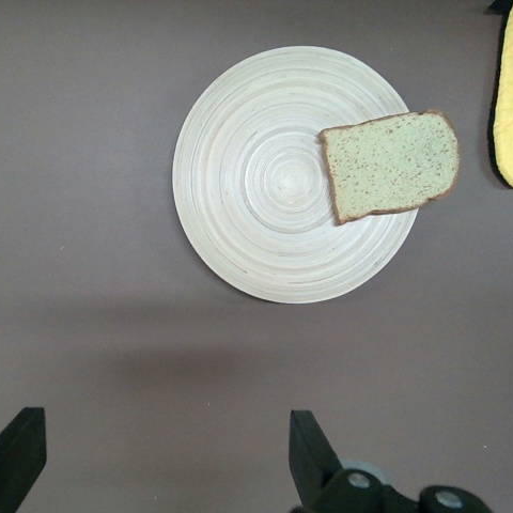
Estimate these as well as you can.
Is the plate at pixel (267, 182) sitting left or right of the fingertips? right
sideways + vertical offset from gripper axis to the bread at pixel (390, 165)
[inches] right by 9.3 in, up by 5.7 in
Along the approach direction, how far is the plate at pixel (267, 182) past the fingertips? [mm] about 366 mm
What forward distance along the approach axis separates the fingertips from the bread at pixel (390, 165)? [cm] about 32.7 cm
